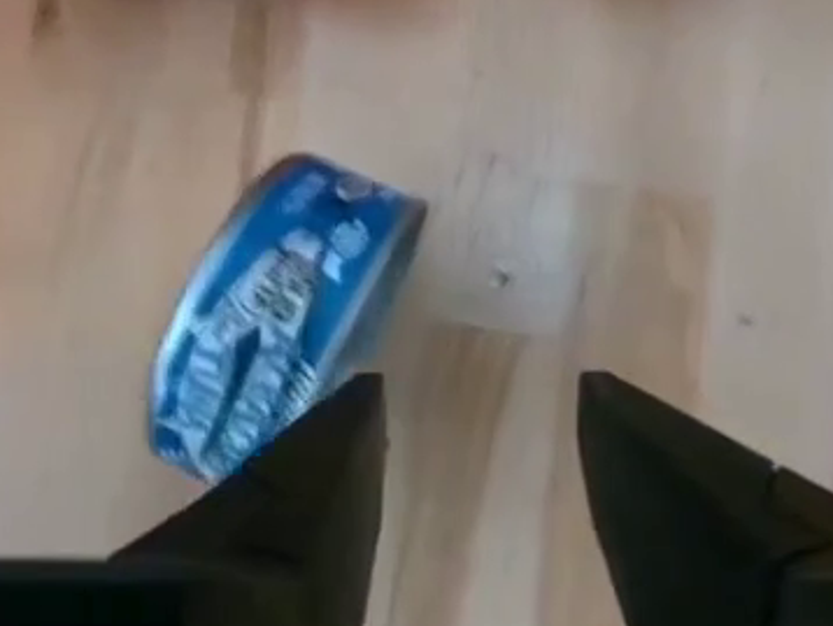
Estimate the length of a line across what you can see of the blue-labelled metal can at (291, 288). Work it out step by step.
Actual size ≈ 7.1 cm
Edge pixels: (207, 478), (344, 170)
Apparent size = sqrt((344 - 207)^2 + (478 - 170)^2) = 337 px
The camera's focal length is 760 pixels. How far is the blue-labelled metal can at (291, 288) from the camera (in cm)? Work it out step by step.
Distance from the camera = focal length * actual size / apparent size = 760 * 7.1 / 337 = 16.0 cm
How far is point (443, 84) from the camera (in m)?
0.234
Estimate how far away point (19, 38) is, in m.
0.235
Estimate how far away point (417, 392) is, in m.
0.230
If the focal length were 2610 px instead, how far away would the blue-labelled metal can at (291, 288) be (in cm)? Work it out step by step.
Distance from the camera = focal length * actual size / apparent size = 2610 * 7.1 / 337 = 55.0 cm
